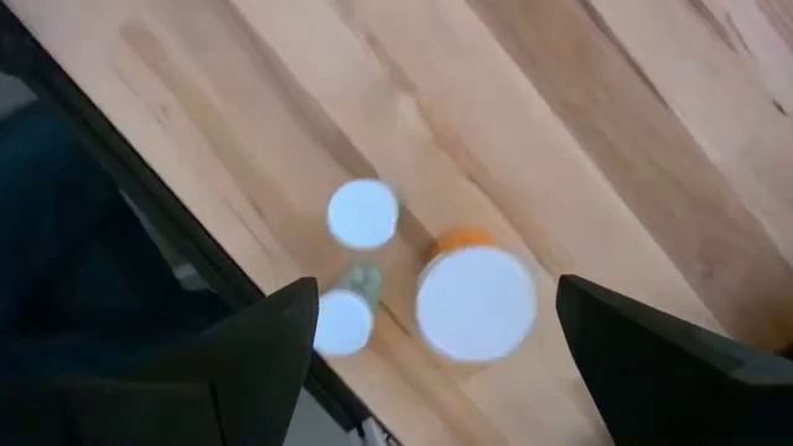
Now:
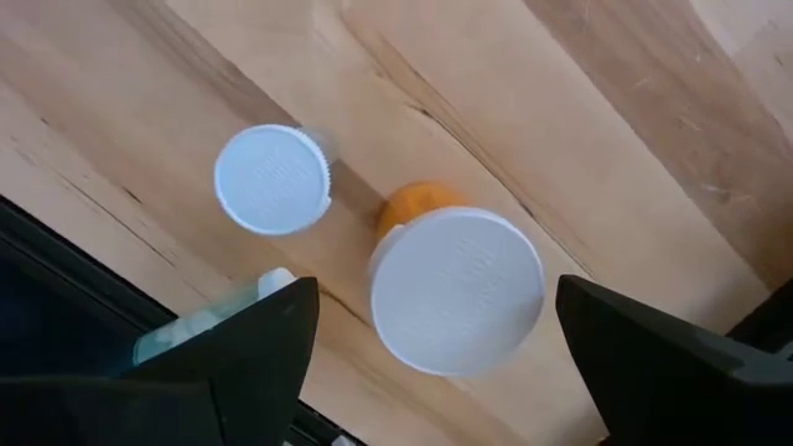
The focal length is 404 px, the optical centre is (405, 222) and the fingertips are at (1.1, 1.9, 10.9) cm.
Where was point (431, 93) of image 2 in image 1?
[478, 166]
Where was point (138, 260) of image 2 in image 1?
[251, 254]
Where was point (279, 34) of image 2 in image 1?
[377, 116]
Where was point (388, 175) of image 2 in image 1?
[439, 219]
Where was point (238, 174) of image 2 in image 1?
[343, 210]
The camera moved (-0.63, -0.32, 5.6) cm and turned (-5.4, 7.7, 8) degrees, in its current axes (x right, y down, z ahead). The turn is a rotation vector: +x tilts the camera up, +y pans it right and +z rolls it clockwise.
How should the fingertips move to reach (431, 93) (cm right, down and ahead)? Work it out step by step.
Match in image 1: (478, 166)
Lens distortion: small
Corrected for the turn = (478, 166) rotated by (5.4, -7.7, -8) degrees = (413, 122)
Disparity in y = 122 - 93 = 29 px
Pixels from centre = 122 - 222 = -100 px
Depth = (focal length * move down - pixels from centre * move ahead) / disparity = (404 * (-0.32) - (-100) * 5.6) / 29 = (-129.28 - (-560)) / 29 = 430.72 / 29 = 14.9 cm
Right of the camera = (x - centre x) * depth / focal length = (431 - 405) * 14.9 / 404 = 1.0 cm
Down from the camera = (y - centre y) * depth / focal length = (93 - 222) * 14.9 / 404 = -4.8 cm
Offset = (right, down, depth) - fingertips = (1.0, -4.8, 14.9) - (1.1, 1.9, 10.9) = (-0.1, -6.7, 4.0) cm
If I closed now, would that point be between the fingertips? no
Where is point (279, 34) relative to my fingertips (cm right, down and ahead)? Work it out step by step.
Match in image 1: (377, 116)
Lens distortion: small
Corrected for the turn = (377, 116) rotated by (5.4, -7.7, -8) degrees = (302, 81)
Disparity in y = 81 - 34 = 47 px
Pixels from centre = 81 - 222 = -141 px
Depth = (focal length * move down - pixels from centre * move ahead) / disparity = (404 * (-0.32) - (-141) * 5.6) / 47 = (-129.28 - (-789.6)) / 47 = 660.32 / 47 = 14.0 cm
Right of the camera = (x - centre x) * depth / focal length = (279 - 405) * 14.0 / 404 = -4.4 cm
Down from the camera = (y - centre y) * depth / focal length = (34 - 222) * 14.0 / 404 = -6.5 cm
Offset = (right, down, depth) - fingertips = (-4.4, -6.5, 14.0) - (1.1, 1.9, 10.9) = (-5.5, -8.4, 3.1) cm
If I closed now, would that point be between the fingertips? no
